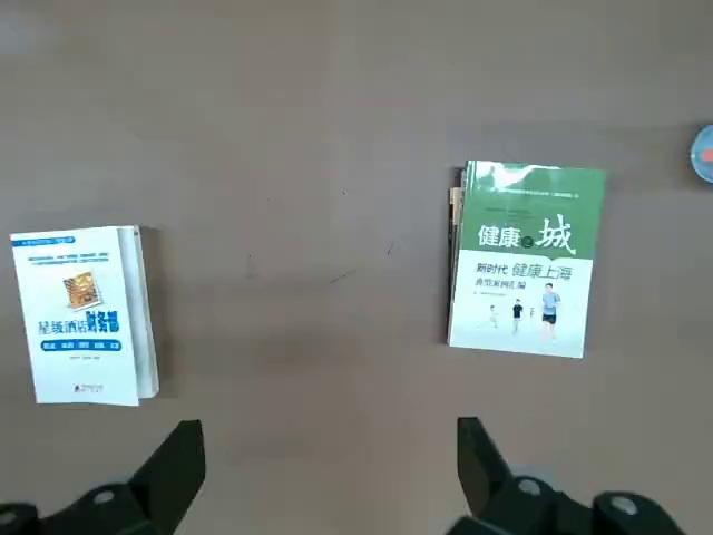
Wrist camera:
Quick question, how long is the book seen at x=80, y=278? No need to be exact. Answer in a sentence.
Based on the photo, the length of the book seen at x=80, y=278 is estimated at 23 centimeters.
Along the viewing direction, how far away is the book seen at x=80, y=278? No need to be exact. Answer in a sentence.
The picture puts the book seen at x=80, y=278 at a depth of 56 centimeters.
